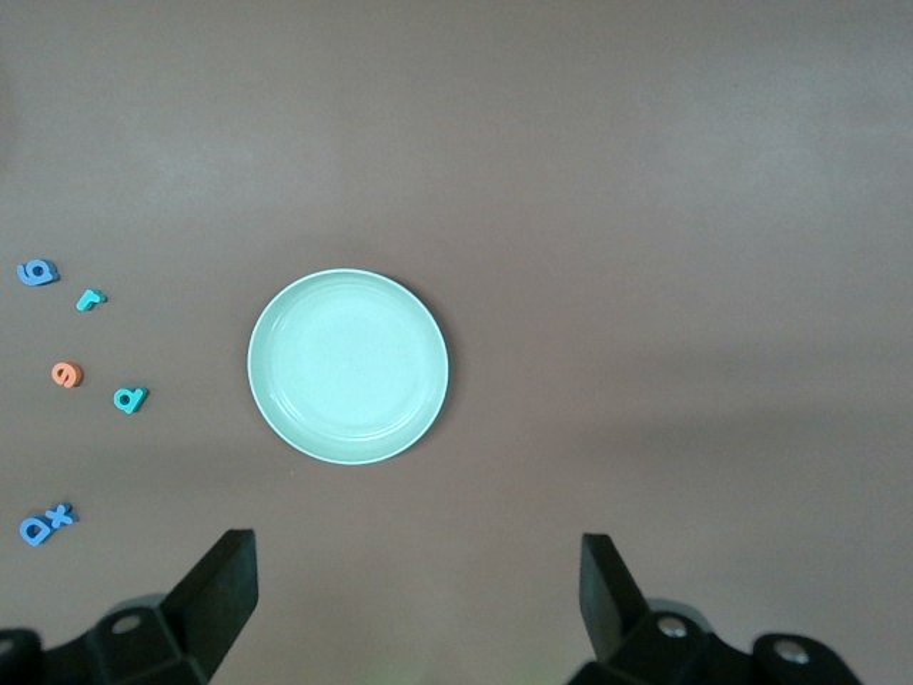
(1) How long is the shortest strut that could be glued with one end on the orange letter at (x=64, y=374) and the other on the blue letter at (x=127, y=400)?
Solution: 3.7 centimetres
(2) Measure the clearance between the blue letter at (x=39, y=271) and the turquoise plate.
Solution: 21.0 centimetres
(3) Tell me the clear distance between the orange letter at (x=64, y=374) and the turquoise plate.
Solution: 19.0 centimetres
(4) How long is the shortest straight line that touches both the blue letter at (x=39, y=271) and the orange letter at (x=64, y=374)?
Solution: 8.4 centimetres
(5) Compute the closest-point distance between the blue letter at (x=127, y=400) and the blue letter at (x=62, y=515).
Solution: 13.6 centimetres
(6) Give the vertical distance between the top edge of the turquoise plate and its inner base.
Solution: 2.0 centimetres
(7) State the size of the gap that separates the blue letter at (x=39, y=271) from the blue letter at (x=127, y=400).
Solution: 12.7 centimetres
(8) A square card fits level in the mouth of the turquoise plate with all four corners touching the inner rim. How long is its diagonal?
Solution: 18.8 centimetres
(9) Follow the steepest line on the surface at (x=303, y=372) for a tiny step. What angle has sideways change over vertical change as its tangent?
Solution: 88°
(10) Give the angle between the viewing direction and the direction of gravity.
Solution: 11°
